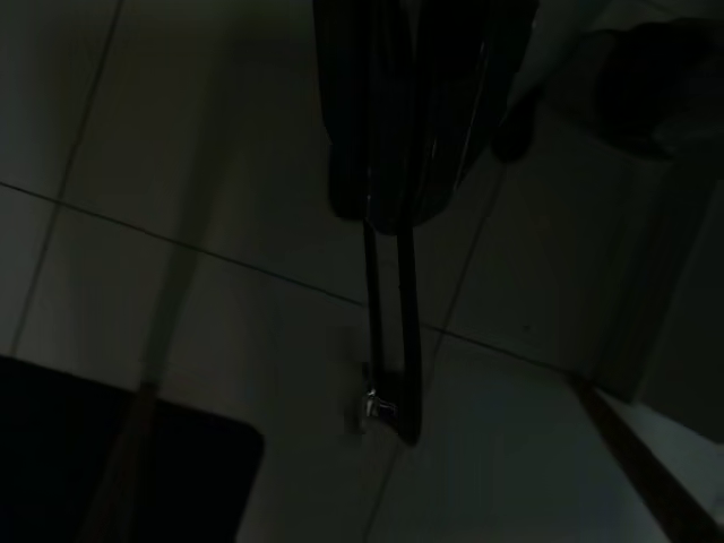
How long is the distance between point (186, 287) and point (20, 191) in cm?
24.9

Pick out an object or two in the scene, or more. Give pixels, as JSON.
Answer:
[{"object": "tiled floor", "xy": [204, 170]}, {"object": "keys", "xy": [379, 408]}]

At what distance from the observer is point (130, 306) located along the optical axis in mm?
633

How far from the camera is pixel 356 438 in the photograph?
0.666 meters

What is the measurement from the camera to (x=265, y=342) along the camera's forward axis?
0.648 metres

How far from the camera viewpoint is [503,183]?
648mm

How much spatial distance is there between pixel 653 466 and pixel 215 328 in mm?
550

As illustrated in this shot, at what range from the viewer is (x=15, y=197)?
0.610 metres

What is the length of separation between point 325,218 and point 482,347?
11.60 inches

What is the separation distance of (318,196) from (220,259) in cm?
16.2

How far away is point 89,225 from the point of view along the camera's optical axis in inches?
24.54

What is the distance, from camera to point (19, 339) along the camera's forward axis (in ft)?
2.051

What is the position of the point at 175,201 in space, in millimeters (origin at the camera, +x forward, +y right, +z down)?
(625, -255, -88)

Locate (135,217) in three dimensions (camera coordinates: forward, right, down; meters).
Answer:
(0.624, -0.310, -0.066)

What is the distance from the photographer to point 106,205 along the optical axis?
0.620 meters
